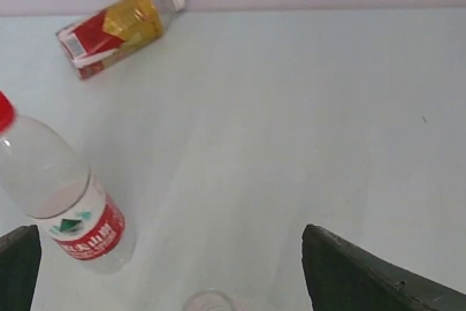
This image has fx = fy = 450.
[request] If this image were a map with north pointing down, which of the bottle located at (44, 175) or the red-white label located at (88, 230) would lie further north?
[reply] The red-white label.
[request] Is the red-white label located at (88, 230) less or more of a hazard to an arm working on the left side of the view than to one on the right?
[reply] More.
